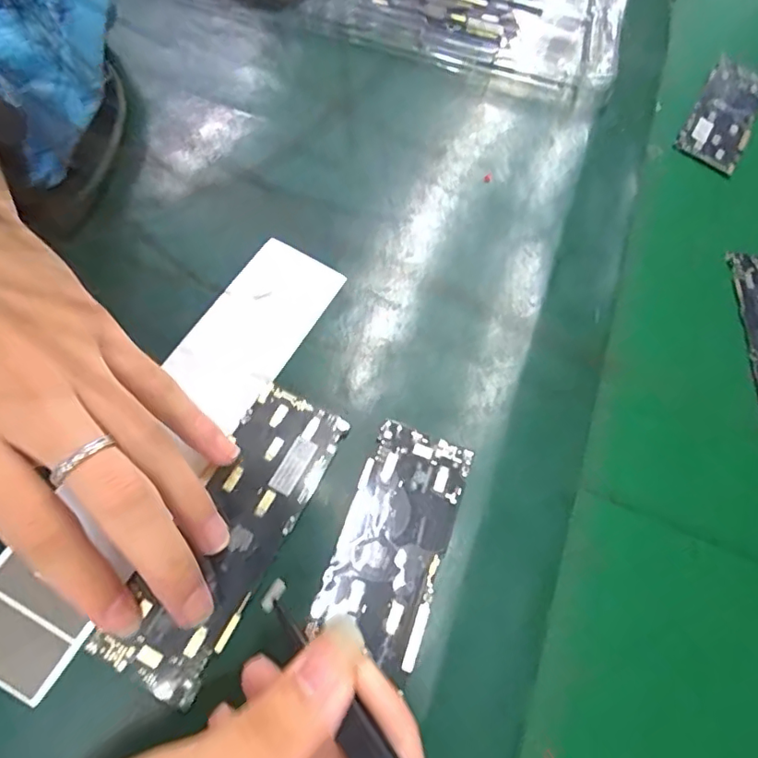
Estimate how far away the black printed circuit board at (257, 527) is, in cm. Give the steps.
Edges: (322, 408), (139, 682)
True span ≈ 13.6 cm
Apparent span = √((322 - 139)² + (682 - 408)²) = 329 px
Focal length ≈ 530 px
Distance from the camera = focal length · true span / apparent span = 530 · 13.6 / 329 = 21.9 cm
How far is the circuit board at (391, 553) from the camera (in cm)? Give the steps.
Edges: (464, 447), (380, 668)
True span ≈ 10.1 cm
Apparent span = √((464 - 380)² + (668 - 447)²) = 236 px
Distance from the camera = focal length · true span / apparent span = 530 · 10.1 / 236 = 22.7 cm
